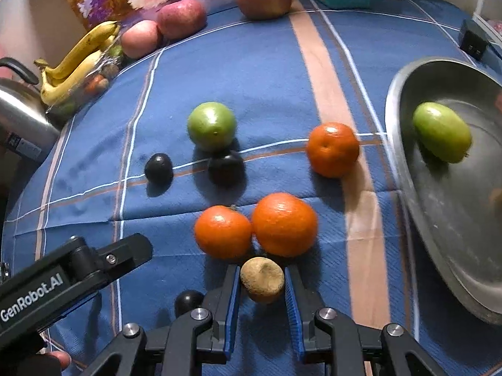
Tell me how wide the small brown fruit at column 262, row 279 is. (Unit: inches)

Looks like 0.9 inches.

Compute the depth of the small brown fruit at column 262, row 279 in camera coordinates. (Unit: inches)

Close to 4.5 inches.

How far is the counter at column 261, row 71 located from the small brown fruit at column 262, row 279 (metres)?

~0.187 metres

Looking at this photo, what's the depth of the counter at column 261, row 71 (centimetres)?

Somewhere near 18.8 centimetres.

